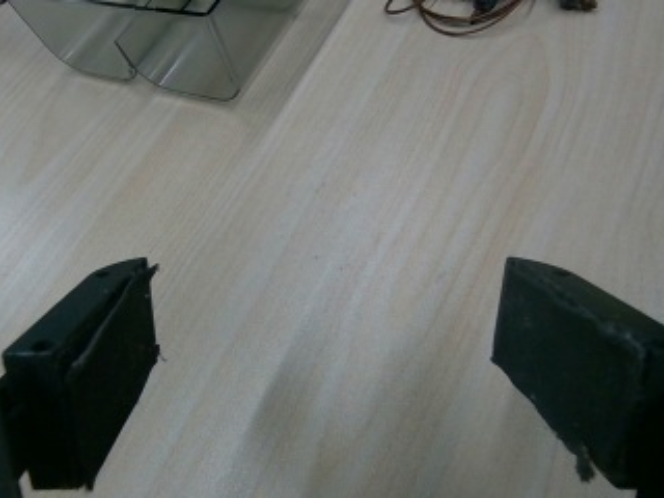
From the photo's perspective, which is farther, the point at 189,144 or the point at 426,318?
the point at 189,144

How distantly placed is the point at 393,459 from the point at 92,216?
14.7cm

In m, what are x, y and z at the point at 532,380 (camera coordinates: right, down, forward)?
(0.037, 0.025, 0.088)

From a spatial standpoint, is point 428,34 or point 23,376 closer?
point 23,376

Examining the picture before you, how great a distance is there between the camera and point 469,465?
0.12m

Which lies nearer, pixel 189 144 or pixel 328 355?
pixel 328 355

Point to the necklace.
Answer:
[472, 11]

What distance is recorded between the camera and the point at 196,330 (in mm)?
148

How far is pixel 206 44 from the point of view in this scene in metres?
0.17

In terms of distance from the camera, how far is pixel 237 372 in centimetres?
13.9

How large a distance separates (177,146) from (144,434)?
11.6 centimetres

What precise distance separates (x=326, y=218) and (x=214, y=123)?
0.07m

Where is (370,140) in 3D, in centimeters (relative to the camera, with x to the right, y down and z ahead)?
(1.4, -4.1, 17.3)

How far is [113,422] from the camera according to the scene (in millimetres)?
74

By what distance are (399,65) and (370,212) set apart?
72mm

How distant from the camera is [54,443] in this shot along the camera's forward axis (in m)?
0.06

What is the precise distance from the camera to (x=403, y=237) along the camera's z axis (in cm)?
15.2

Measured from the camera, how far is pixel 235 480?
0.12 metres
